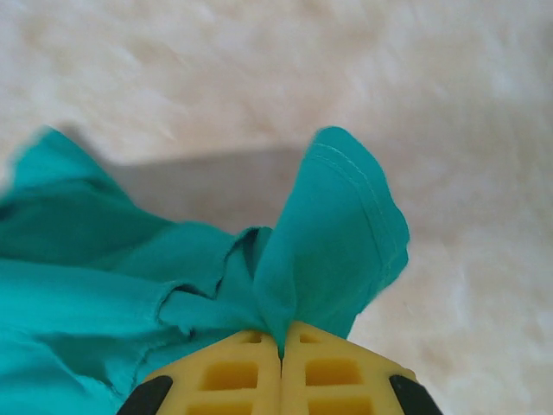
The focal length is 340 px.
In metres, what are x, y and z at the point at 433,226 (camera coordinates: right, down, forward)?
(0.115, 0.012, 0.249)

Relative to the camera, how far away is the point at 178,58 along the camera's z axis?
314mm

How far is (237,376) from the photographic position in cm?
7.2

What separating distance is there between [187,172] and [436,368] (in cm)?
23.5

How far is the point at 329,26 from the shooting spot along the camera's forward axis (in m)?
0.303

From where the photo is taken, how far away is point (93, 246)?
0.847 feet

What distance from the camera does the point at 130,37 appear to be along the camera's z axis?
0.326 metres

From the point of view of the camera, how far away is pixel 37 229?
26.3cm

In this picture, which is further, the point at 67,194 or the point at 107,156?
the point at 107,156

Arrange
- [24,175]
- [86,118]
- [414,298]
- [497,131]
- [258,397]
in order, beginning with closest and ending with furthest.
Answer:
[258,397] → [414,298] → [497,131] → [24,175] → [86,118]

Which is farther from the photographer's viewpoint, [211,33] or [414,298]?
[211,33]

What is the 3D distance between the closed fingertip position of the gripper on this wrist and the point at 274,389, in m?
0.034

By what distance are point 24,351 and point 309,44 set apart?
32.1 centimetres

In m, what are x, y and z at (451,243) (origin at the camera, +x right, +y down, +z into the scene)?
(0.126, 0.023, 0.244)

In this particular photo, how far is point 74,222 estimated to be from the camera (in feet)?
0.868

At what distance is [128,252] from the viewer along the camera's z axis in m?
0.253

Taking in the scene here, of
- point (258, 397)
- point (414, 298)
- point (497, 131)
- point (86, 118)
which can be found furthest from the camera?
point (86, 118)

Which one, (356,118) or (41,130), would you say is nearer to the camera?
(356,118)

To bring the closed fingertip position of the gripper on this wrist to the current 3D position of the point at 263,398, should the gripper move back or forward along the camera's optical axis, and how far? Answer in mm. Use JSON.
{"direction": "back", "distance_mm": 36}

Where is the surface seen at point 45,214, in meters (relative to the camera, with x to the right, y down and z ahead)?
(-0.184, 0.003, 0.267)

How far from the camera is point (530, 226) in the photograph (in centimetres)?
24.1

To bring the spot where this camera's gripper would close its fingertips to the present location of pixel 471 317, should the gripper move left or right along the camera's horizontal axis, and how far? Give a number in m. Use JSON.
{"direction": "right", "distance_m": 0.133}

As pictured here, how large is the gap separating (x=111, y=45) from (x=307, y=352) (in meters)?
0.359

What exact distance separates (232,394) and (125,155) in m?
0.278

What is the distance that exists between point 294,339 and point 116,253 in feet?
0.704

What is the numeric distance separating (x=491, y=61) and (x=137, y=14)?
1.073 feet

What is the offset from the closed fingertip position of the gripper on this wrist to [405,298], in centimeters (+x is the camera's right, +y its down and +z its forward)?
(9.0, 2.6, 14.5)
